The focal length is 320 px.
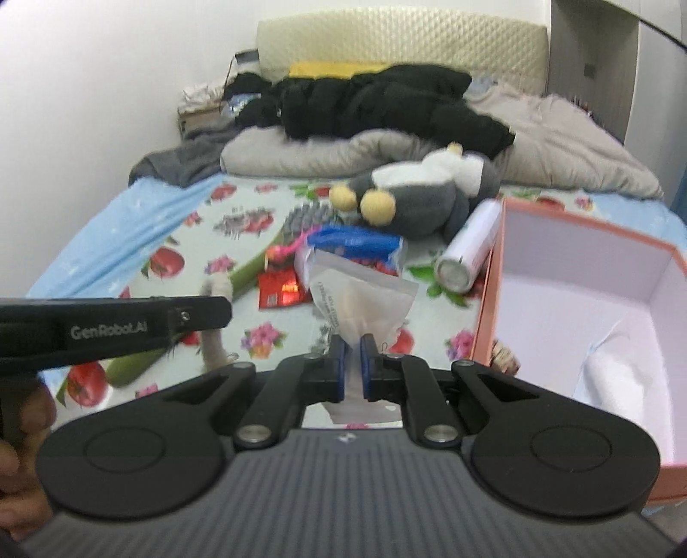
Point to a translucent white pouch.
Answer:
(357, 296)

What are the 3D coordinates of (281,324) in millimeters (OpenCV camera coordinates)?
(-88, 78, 402)

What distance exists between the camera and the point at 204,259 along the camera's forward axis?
51.5 cm

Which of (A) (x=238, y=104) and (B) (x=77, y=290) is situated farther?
(A) (x=238, y=104)

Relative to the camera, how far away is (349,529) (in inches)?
1.32

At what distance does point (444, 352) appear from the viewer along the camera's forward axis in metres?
0.351

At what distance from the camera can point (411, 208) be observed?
1.434 feet

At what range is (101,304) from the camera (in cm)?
7.5

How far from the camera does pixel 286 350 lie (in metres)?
0.368

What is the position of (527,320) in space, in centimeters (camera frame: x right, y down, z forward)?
(23.6, 7.5, 36.8)

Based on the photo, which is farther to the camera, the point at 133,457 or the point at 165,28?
the point at 165,28

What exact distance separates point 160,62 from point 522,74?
2135mm

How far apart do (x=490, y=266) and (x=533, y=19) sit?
2.027 m

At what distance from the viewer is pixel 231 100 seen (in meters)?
1.562

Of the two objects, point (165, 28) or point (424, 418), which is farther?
point (165, 28)

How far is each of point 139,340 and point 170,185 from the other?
2.814 feet

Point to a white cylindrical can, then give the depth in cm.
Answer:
[470, 247], 41.6 cm

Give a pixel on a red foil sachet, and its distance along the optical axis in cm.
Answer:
(279, 290), 43.7 cm

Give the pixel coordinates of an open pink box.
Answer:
[490, 309]

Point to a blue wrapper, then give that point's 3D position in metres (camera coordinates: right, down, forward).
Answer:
(357, 245), at (0.011, -0.026, 0.439)

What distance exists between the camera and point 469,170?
51.1cm

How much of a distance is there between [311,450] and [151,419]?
35mm
